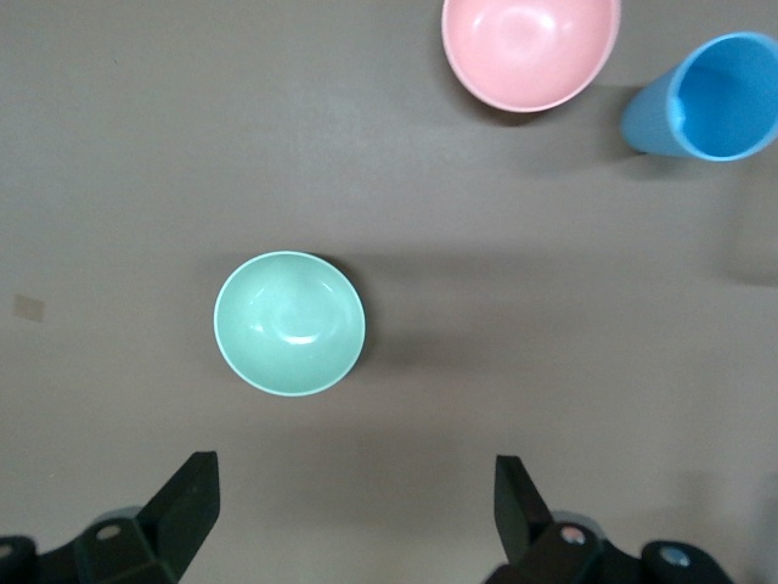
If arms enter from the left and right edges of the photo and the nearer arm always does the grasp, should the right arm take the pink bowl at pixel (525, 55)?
yes
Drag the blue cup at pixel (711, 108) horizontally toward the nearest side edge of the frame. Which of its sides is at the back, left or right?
left
